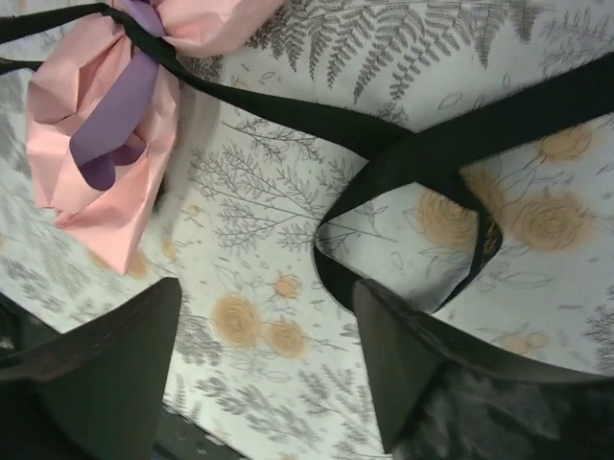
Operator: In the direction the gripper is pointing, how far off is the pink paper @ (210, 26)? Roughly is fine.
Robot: 14 centimetres
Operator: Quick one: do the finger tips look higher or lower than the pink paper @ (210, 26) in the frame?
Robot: lower
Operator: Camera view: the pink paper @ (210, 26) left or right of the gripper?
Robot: left
